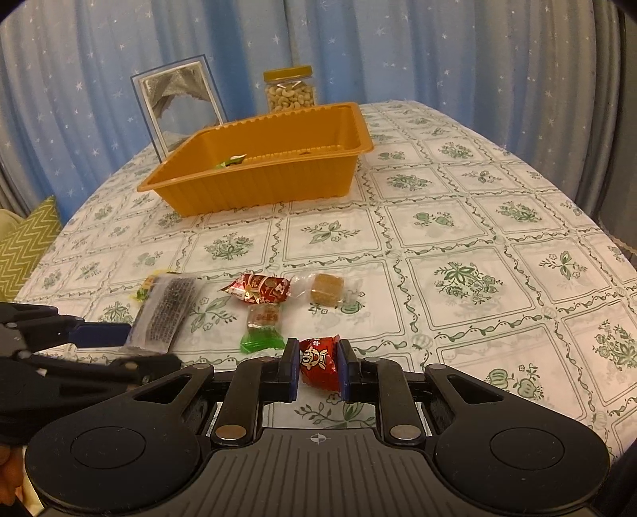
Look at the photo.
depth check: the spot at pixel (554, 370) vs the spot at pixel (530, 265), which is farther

spot at pixel (530, 265)

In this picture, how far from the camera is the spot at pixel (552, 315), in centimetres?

16.0

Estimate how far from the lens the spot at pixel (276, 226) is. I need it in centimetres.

29.5

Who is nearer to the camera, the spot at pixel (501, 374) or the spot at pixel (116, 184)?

spot at pixel (501, 374)

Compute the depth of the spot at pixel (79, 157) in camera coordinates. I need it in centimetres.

79.6

